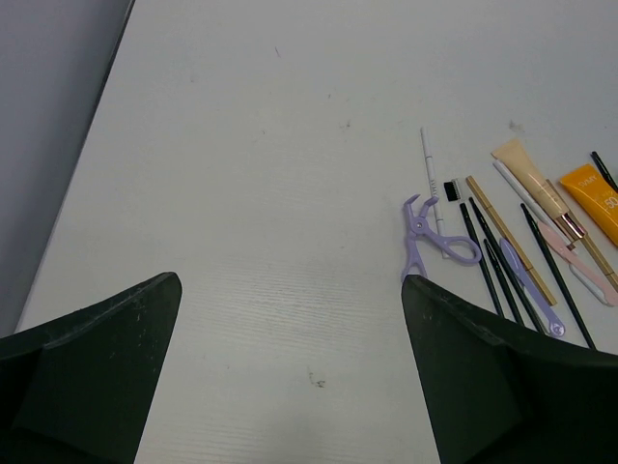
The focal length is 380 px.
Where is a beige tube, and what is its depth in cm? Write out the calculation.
Position in the image: (512, 154)
Opposite edges: (503, 145), (584, 233)
Size in the image = sqrt((584 - 503)**2 + (233 - 145)**2) = 120 px
True size ~ 12.1 cm
Depth = focal length * true size / size in the image = 380 * 12.1 / 120 = 38.3 cm
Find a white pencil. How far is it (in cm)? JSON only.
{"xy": [423, 132], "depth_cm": 41.6}
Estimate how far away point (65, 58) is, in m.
0.411
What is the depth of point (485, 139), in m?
0.415
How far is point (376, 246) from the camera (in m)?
0.377
